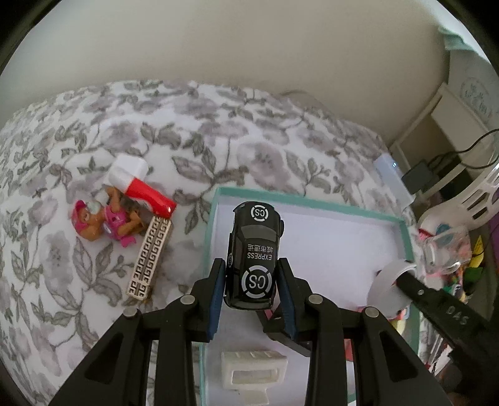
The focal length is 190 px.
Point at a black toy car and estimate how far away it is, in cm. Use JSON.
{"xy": [259, 226], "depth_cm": 11.7}
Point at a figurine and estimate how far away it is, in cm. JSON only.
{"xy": [90, 219], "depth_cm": 13.5}
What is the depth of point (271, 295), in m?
0.11
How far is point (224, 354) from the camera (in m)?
0.13
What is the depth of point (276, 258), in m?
0.11
